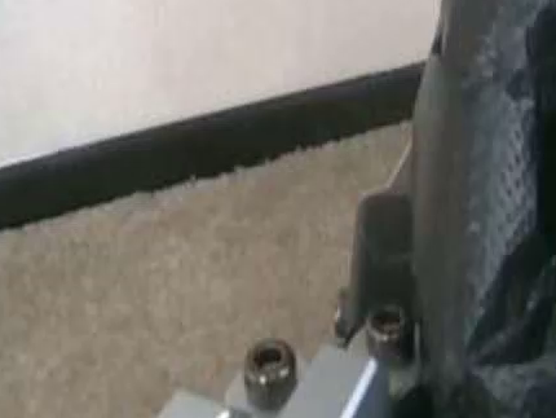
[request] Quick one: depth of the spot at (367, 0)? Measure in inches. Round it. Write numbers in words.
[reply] Twenty-one inches
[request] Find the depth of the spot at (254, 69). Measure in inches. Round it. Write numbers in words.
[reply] Twenty-two inches
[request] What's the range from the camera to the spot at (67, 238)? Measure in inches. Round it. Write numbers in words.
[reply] Twenty-three inches
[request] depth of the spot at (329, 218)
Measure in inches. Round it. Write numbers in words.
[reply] Twenty-three inches
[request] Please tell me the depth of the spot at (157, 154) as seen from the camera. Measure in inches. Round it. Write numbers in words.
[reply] Twenty-three inches
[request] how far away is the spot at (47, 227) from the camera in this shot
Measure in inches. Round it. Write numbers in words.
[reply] Twenty-four inches
